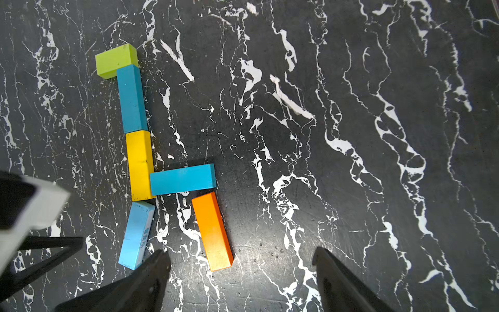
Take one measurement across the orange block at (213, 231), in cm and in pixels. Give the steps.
Real size ≈ 3.2 cm
Edges: (200, 235), (224, 228)
Apparent size = sqrt((224 - 200)^2 + (235 - 228)^2) = 25 px
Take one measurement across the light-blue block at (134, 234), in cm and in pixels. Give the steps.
Real size ≈ 3.2 cm
Edges: (125, 232), (147, 237)
Apparent size = sqrt((147 - 125)^2 + (237 - 232)^2) = 23 px
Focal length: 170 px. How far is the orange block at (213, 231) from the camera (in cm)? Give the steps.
Distance from the camera = focal length * real size / apparent size = 170 * 3.2 / 25 = 21.8 cm
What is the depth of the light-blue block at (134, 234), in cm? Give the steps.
Distance from the camera = focal length * real size / apparent size = 170 * 3.2 / 23 = 23.7 cm
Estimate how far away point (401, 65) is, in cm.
19.6
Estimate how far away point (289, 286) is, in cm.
21.6
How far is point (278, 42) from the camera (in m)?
0.224
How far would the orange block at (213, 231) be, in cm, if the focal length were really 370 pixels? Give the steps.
Distance from the camera = focal length * real size / apparent size = 370 * 3.2 / 25 = 47.4 cm
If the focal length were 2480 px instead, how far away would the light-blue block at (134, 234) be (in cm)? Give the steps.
Distance from the camera = focal length * real size / apparent size = 2480 * 3.2 / 23 = 345.0 cm
